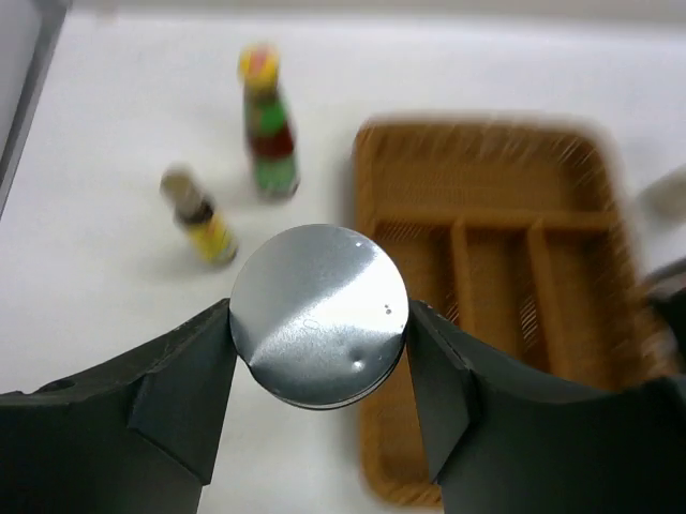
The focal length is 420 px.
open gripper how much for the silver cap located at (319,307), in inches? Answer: 2.2
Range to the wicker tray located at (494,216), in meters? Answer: 0.457
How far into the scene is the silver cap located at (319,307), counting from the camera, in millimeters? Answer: 129
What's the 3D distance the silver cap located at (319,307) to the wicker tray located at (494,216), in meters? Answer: 0.380
